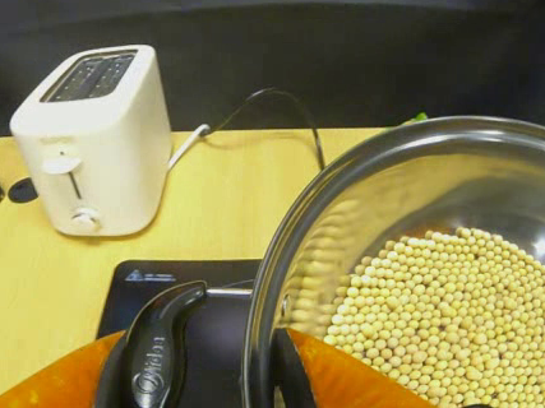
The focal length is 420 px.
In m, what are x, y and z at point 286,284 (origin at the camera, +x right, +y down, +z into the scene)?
(0.006, 0.035, 0.152)

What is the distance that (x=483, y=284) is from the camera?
0.669 feet

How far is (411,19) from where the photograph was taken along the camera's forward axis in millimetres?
535

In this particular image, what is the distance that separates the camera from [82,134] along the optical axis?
305mm

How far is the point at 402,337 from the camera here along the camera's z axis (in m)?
0.183

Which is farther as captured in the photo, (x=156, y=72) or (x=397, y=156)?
(x=156, y=72)

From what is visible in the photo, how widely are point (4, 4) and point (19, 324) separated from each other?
0.509 metres

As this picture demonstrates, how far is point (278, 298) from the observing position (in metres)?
0.140

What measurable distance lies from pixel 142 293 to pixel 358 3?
513mm

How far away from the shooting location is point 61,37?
0.494m

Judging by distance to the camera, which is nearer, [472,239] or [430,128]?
[430,128]

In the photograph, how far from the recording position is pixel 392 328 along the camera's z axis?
0.187 meters

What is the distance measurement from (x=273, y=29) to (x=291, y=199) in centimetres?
28.5

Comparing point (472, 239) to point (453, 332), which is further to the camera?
point (472, 239)

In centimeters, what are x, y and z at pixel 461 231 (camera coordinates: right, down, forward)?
(11.4, 2.1, 22.6)

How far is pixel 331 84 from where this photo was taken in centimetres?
60.0

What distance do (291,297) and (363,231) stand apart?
0.202 ft

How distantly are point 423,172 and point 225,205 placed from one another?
0.902ft

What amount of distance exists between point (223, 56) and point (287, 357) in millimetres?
530

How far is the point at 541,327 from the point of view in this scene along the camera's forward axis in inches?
7.20

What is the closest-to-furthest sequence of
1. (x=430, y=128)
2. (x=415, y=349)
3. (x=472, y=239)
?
(x=415, y=349) → (x=430, y=128) → (x=472, y=239)

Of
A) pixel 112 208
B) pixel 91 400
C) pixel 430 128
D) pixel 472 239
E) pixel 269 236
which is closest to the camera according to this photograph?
pixel 91 400

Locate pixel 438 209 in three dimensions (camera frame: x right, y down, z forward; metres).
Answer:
(0.097, 0.006, 0.224)
